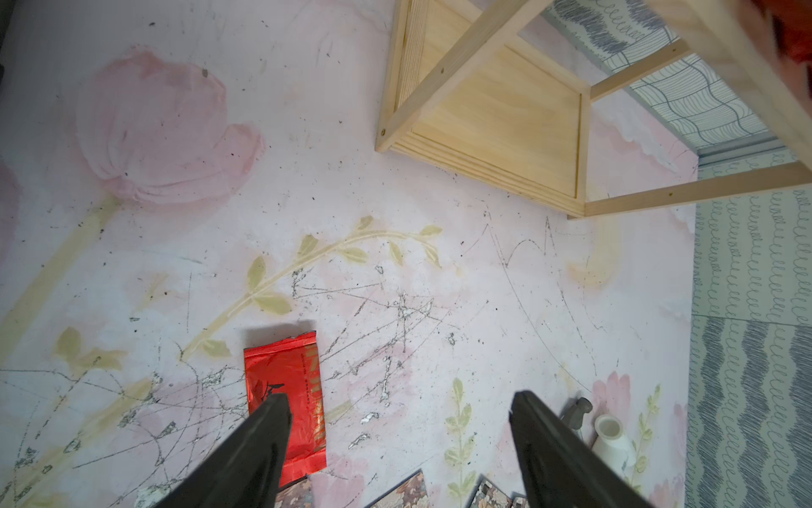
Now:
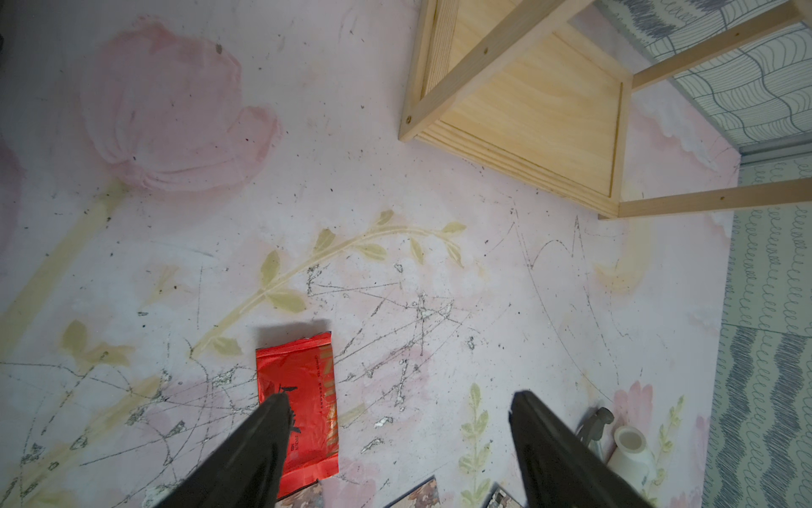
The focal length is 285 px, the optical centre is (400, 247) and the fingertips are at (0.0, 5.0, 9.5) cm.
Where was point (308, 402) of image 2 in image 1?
[295, 398]
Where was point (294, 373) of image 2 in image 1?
[281, 371]
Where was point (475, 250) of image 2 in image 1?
[451, 251]
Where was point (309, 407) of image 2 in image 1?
[296, 403]
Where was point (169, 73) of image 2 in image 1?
[159, 96]
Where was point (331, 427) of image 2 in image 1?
[318, 422]
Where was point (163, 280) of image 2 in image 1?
[154, 286]
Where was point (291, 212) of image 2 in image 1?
[275, 220]
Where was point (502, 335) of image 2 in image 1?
[481, 331]
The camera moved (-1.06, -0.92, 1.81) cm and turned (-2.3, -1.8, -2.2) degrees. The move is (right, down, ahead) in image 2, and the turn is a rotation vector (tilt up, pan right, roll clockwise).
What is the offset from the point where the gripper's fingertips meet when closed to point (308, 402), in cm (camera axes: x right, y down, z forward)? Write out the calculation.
In image 1: (295, 398)
Lens distortion: small
Without the rotation = (295, 398) rotated by (2.3, 1.8, 2.2) degrees = (302, 378)
Shift in y = 378 - 402 = -24 px
Pixels from centre = 378 - 247 = 131 px
Depth = (focal length * move down - pixels from centre * move ahead) / shift = (285 * (-0.92) - 131 * 1.81) / (-24) = (-262.2 - 237.11) / (-24) = -499.31 / (-24) = 20.8 cm
Right of the camera: about -6.7 cm
Down from the camera: about 10.6 cm
Offset = (right, down, depth) - fingertips = (-6.7, 10.6, 20.8) - (0.0, 5.0, 9.5) = (-6.7, 5.6, 11.3) cm
Between the fingers? no
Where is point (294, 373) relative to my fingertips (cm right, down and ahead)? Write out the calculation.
In image 1: (281, 371)
Lens distortion: small
Without the rotation = (281, 371) rotated by (2.3, 1.8, 2.2) degrees = (289, 352)
Shift in y = 352 - 373 = -21 px
Pixels from centre = 352 - 247 = 105 px
Depth = (focal length * move down - pixels from centre * move ahead) / shift = (285 * (-0.92) - 105 * 1.81) / (-21) = (-262.2 - 190.05) / (-21) = -452.25 / (-21) = 21.5 cm
Right of the camera: about -8.0 cm
Down from the camera: about 8.9 cm
Offset = (right, down, depth) - fingertips = (-8.0, 8.9, 21.5) - (0.0, 5.0, 9.5) = (-8.0, 3.9, 12.0) cm
Between the fingers? no
